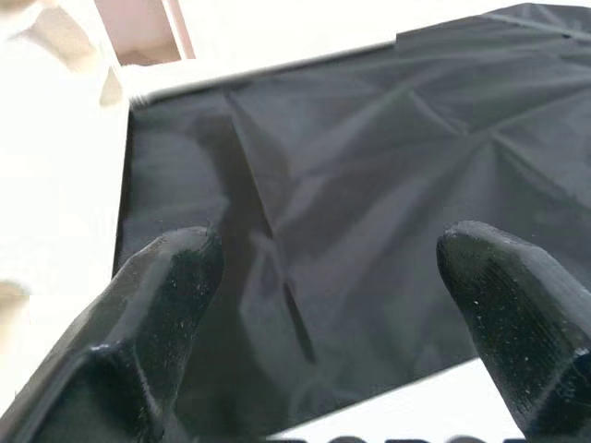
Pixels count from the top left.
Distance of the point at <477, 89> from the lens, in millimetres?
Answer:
432 mm
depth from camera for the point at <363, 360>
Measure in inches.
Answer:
7.3 in
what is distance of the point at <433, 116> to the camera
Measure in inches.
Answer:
15.2 in
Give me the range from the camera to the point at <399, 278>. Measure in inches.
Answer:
8.8 in
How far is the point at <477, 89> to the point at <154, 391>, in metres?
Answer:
0.472 m
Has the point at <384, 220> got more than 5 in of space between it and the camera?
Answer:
yes
